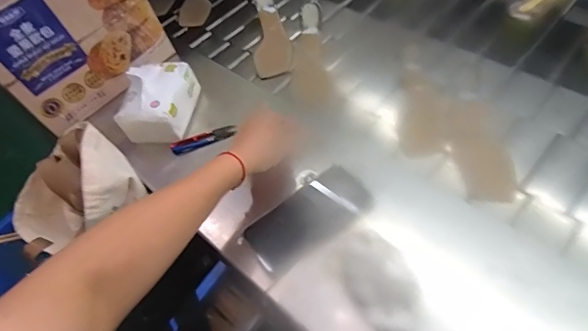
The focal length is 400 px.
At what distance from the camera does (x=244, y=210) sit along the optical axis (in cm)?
60.0

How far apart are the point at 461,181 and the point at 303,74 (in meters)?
0.368

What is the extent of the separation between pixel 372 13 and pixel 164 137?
49.7 cm

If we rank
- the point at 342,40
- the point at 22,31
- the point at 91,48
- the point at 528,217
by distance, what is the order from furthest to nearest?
1. the point at 342,40
2. the point at 91,48
3. the point at 22,31
4. the point at 528,217

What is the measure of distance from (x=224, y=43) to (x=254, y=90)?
0.642 ft

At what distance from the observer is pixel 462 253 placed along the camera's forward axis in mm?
472

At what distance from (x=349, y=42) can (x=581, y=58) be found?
0.401 m

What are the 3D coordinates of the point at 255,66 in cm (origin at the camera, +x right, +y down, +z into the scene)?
(-7.7, -20.0, 80.0)

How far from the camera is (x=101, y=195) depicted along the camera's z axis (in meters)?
0.563

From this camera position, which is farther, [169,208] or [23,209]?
[23,209]

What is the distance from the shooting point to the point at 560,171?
0.544 metres

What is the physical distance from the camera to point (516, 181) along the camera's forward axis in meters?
0.546

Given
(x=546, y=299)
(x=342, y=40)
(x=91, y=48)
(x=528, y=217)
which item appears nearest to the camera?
(x=546, y=299)

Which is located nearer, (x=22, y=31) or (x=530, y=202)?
(x=530, y=202)

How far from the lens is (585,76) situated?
60.1 cm

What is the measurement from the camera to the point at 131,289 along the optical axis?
38.5 centimetres

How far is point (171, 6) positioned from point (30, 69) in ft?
1.670

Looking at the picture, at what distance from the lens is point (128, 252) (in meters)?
0.382

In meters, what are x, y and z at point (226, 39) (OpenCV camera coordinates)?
(-0.149, -0.283, 0.890)

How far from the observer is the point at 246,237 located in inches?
20.65

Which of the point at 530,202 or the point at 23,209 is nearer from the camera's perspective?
the point at 530,202

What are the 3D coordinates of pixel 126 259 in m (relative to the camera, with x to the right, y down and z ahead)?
(-0.156, 0.087, 0.380)

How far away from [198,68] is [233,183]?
0.444 metres
